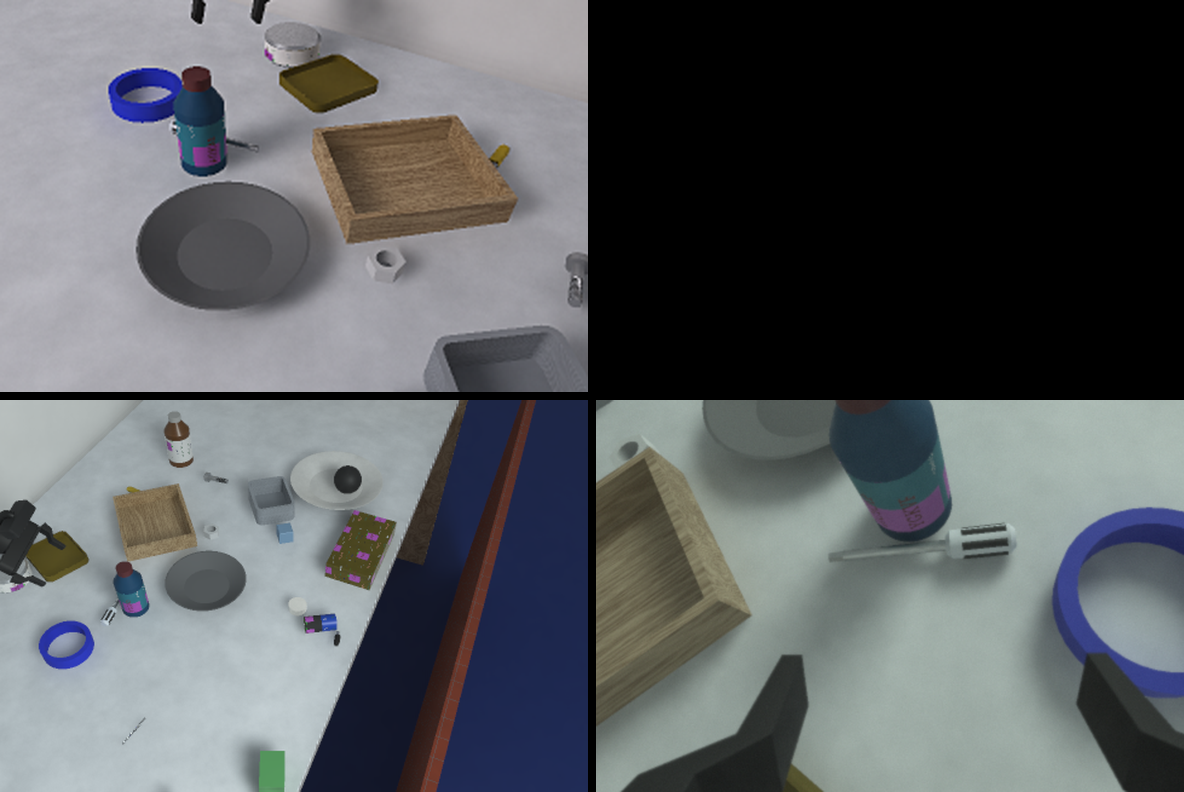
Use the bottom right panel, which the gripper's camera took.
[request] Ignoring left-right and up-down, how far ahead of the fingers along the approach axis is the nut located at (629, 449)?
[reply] 26.2 cm.
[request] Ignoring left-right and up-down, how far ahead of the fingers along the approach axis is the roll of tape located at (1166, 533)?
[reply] 11.2 cm.
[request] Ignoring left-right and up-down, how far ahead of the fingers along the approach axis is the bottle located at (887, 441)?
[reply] 9.7 cm.
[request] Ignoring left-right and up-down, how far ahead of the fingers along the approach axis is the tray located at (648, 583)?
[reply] 17.1 cm.
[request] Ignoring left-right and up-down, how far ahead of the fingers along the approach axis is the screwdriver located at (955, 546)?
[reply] 12.9 cm.
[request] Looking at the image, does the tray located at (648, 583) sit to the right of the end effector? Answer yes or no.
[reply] No.
